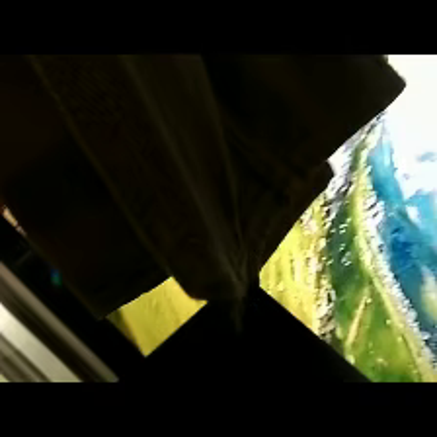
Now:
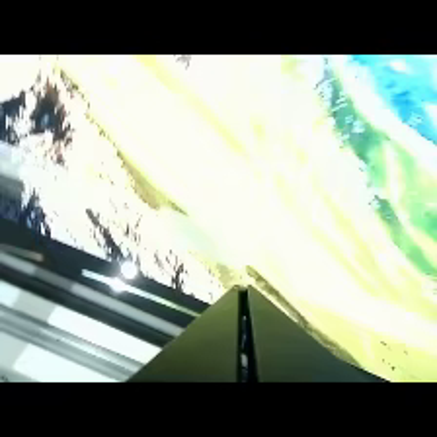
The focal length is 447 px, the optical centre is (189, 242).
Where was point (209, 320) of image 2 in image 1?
on the gripper
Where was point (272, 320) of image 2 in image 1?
on the gripper
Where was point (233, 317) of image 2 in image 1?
on the gripper
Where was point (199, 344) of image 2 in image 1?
on the gripper
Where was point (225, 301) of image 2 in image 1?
on the gripper
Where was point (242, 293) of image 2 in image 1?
on the gripper
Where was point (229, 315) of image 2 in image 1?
on the gripper
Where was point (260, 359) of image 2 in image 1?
on the gripper
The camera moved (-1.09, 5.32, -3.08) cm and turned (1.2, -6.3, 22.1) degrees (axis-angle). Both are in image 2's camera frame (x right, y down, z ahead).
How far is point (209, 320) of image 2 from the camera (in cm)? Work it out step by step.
Match in image 1: it moves with the camera, so can't triangulate
Depth ≈ 13.2 cm
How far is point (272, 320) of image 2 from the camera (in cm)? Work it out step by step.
Match in image 1: it moves with the camera, so can't triangulate
Depth ≈ 13.1 cm
